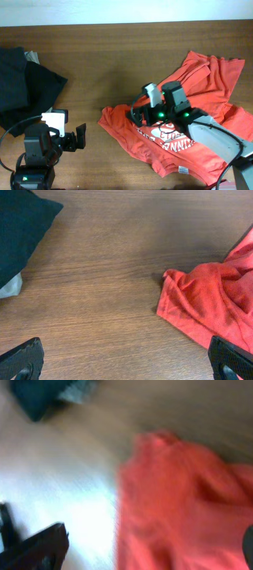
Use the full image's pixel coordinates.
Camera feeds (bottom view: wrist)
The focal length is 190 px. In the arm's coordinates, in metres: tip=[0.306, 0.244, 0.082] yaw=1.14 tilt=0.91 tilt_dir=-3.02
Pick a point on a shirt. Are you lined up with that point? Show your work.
Shirt: pixel (205, 493)
Spot straight below the gripper: (203, 530)
Error right in the picture ≈ 0.001 m
Error up in the picture ≈ 0.029 m
Picture right, in the arm's axes = (cos(yaw), sin(yaw)) = (cos(1.14), sin(1.14)) = (0.418, 0.909)
Picture up, in the arm's axes = (-sin(yaw), cos(yaw)) = (-0.909, 0.418)
Move = error right * picture right + error up * picture up = 0.001 * (0.418, 0.909) + 0.029 * (-0.909, 0.418) = (-0.026, 0.013) m
New position = tip + move = (0.306, 0.244) + (-0.026, 0.013) = (0.280, 0.257) m
Distance to move = sqrt((-0.026)^2 + 0.013^2) = 0.029 m
Lined up (within 0.02 m)? 0.029 >= 0.02, so no
